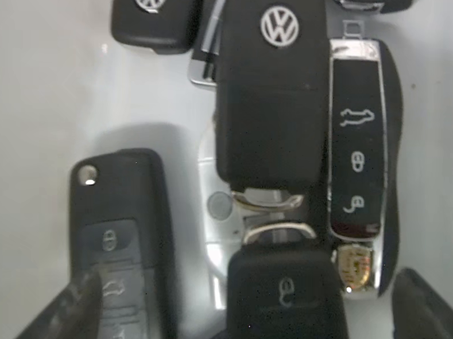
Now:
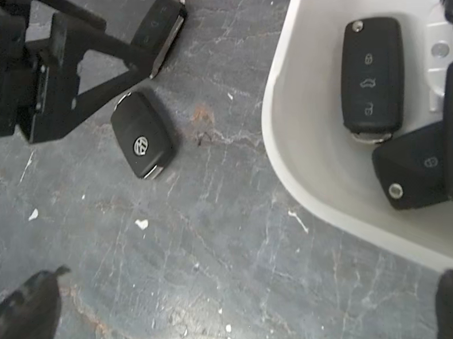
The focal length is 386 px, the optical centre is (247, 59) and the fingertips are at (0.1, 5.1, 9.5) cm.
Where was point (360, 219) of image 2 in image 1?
out of view
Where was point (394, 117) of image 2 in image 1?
[161, 338]
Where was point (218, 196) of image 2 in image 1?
out of view
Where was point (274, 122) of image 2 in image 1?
out of view
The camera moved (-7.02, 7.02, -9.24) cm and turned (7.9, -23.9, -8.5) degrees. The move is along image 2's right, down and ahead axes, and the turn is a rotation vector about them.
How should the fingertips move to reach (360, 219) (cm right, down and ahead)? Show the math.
Match in image 1: out of view, so can't triangulate
Estimated depth ≈ 15.9 cm
Right of the camera ≈ 4.7 cm
Down from the camera ≈ 6.1 cm
From the fingertips = (right, down, depth) − fingertips = (4.7, 6.1, 15.9) − (0.1, 5.1, 9.5) = (4.6, 1.0, 6.4) cm
Between the fingers? no
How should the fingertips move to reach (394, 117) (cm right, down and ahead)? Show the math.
Match in image 1: (161, 338)
Lens distortion: small
With the camera's turn undone = (161, 338) rotated by (-7.9, 23.9, 8.5) degrees = (275, 413)
Disparity in y = 413 − 117 = 296 px
Pixels from centre = 413 − 59 = 354 px
Depth = (focal length × move down − pixels from centre × move ahead) / disparity = (386 × 7.02 − 354 × (-9.24)) / 296 = (2709.72 − (-3270.96)) / 296 = 5980.68 / 296 = 20.2 cm
Right of the camera ≈ 7.7 cm
Down from the camera ≈ 2.8 cm
From the fingertips = (right, down, depth) − fingertips = (7.7, 2.8, 20.2) − (0.1, 5.1, 9.5) = (7.6, -2.3, 10.7) cm
Between the fingers? no
